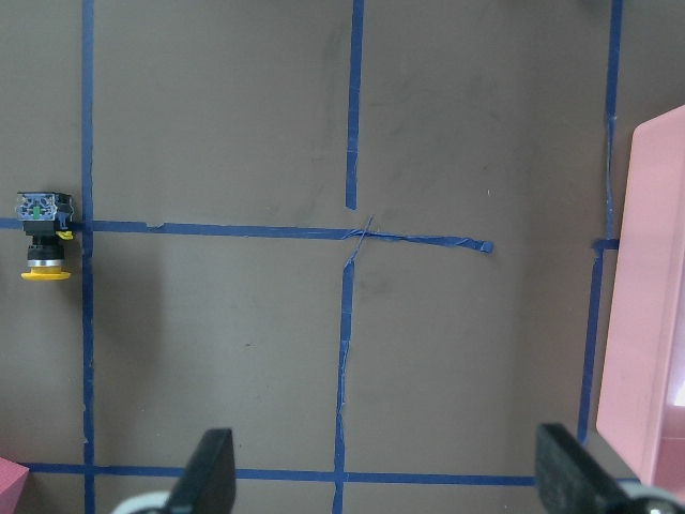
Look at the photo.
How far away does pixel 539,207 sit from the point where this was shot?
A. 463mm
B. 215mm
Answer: A
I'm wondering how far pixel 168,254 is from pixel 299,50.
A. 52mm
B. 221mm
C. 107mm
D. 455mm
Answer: B
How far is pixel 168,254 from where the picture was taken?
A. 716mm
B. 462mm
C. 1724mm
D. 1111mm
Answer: B
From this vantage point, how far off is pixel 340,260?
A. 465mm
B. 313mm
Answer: A
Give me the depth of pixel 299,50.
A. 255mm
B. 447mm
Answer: B
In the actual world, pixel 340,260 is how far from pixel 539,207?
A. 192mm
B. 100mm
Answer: A
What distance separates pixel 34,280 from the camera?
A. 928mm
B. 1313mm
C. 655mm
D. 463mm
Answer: D
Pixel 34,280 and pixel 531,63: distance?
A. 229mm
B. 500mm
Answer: B
